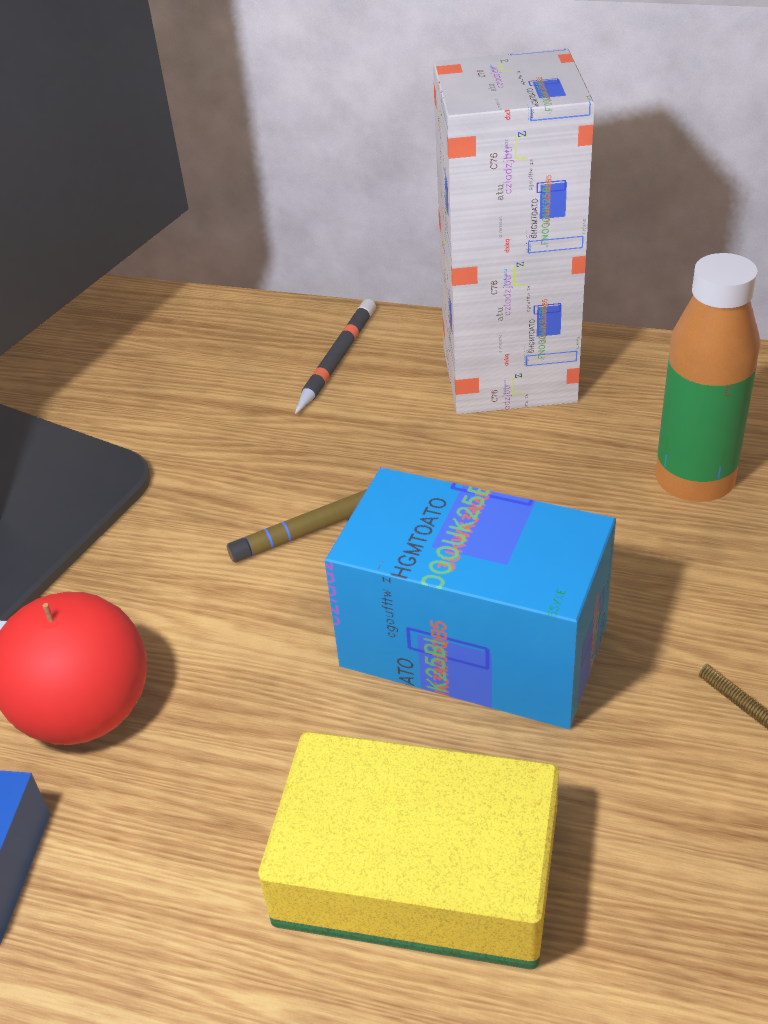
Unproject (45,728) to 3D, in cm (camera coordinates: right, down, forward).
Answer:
(-15.3, 9.8, 54.5)

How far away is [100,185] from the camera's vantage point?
714 mm

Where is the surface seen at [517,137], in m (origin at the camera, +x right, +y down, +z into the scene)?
(0.069, -0.193, 0.623)

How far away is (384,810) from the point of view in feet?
1.621

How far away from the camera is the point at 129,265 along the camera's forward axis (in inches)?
41.79

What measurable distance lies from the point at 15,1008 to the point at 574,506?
1.243ft

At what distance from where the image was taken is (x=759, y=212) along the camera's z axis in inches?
34.31

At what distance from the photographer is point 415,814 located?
1.613 ft

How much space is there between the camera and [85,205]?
0.708 metres

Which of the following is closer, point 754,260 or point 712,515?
point 712,515

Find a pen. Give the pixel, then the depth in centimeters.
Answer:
(336, 353), 78.4 centimeters

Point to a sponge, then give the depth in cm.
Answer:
(414, 848), 48.0 cm

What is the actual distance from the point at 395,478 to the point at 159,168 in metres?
0.299

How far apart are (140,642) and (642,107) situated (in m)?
0.529

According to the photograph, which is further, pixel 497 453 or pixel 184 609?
pixel 497 453

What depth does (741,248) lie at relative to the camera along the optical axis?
89.4 cm

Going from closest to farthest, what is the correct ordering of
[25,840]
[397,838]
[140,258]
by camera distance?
[397,838]
[25,840]
[140,258]

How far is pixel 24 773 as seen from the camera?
1.735ft

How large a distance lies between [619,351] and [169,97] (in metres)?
0.417
